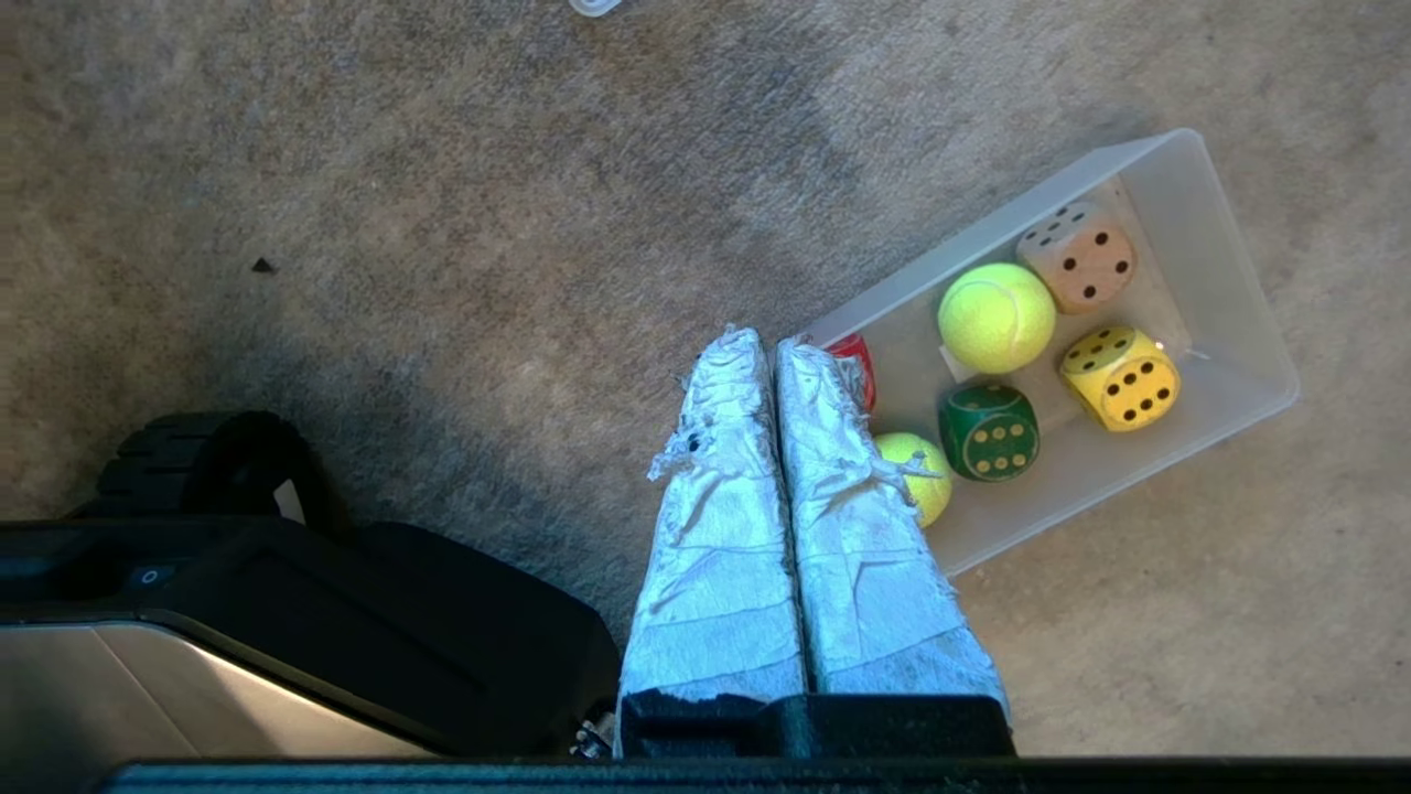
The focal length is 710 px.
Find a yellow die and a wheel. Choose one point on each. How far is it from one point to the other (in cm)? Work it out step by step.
Yellow die: at (1120, 376), depth ≈ 41.7 cm
Wheel: at (208, 462), depth ≈ 40.8 cm
Difference in the image plane ≈ 53.4 cm
Depth difference = 41.7 - 40.8 = 0.9 cm
Total distance = √(difference in the image plane² + depth difference²) = √(53.4² + 0.9²) = 53.4 cm
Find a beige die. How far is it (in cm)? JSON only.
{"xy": [1077, 255], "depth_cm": 39.2}
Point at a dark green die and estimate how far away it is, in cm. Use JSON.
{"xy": [988, 430], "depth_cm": 42.9}
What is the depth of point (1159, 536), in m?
0.509
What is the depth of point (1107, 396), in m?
0.421
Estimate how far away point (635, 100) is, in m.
0.420
